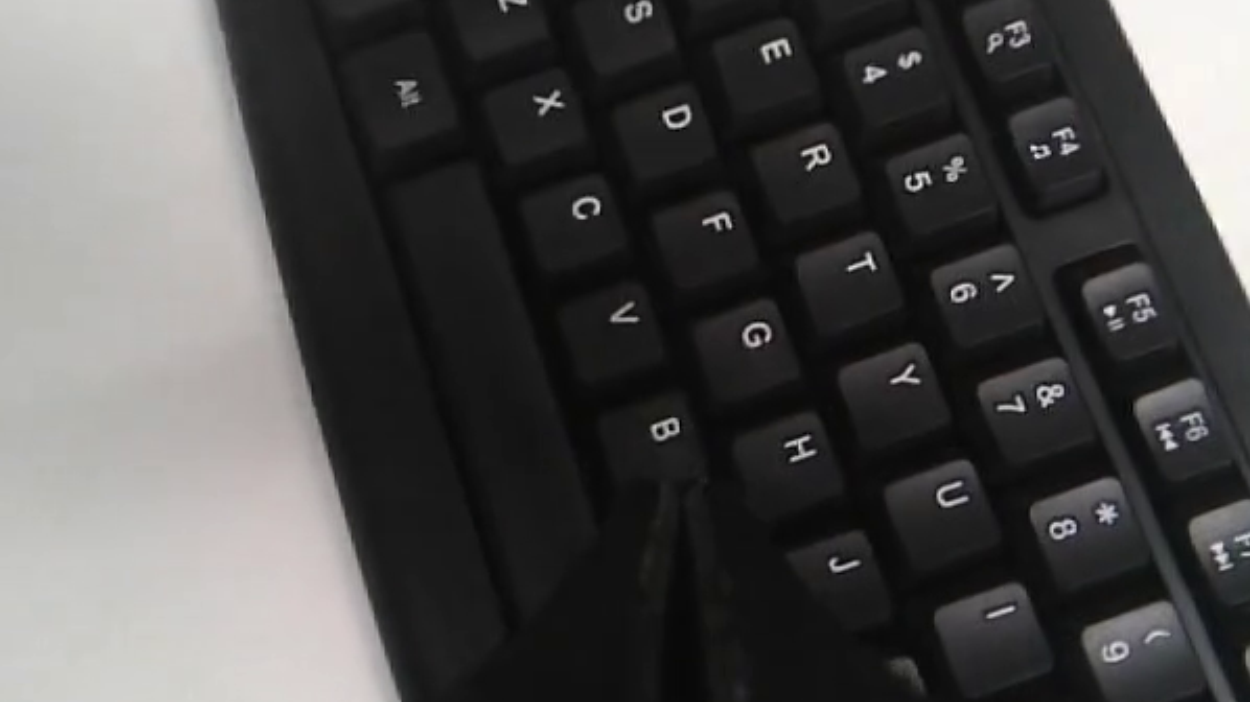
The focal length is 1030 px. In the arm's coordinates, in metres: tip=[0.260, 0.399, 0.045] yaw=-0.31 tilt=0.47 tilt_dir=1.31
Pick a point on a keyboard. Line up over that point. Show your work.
Keyboard: at (768, 178)
Going straight down, the gripper lands at: (678, 574)
Offset right in the picture ≈ 0.013 m
Offset up in the picture ≈ 0.062 m
Picture right, in the arm's axes = (cos(yaw), sin(yaw)) = (cos(-0.31), sin(-0.31)) = (0.952, -0.305)
Picture up, in the arm's axes = (-sin(yaw), cos(yaw)) = (0.305, 0.952)
Move = offset right * picture right + offset up * picture up = 0.013 * (0.952, -0.305) + 0.062 * (0.305, 0.952) = (0.031, 0.055) m
New position = tip + move = (0.260, 0.399) + (0.031, 0.055) = (0.291, 0.454) m
Length of the move = sqrt(0.031^2 + 0.055^2) = 0.063 m
Lined up to begin with (within 0.02 m)? 0.063 >= 0.02, so no
